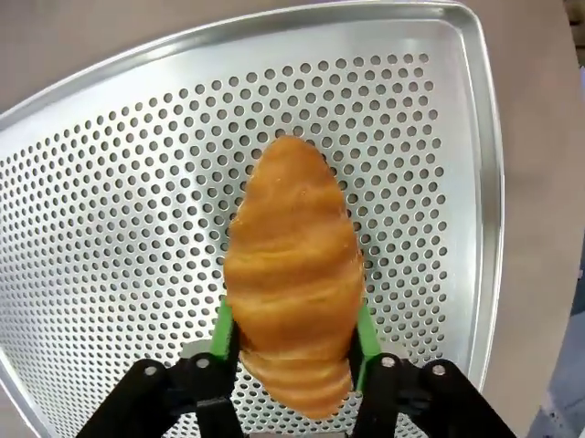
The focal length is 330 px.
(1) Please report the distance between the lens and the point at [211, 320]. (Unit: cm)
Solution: Maybe 17.3 cm.
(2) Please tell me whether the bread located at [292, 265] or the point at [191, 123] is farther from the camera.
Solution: The point at [191, 123] lies farther out.
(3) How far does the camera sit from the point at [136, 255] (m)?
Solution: I'd estimate 0.163 m.
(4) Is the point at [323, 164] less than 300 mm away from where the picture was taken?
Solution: Yes.
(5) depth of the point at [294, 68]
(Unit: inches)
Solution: Approximately 5.4 in.
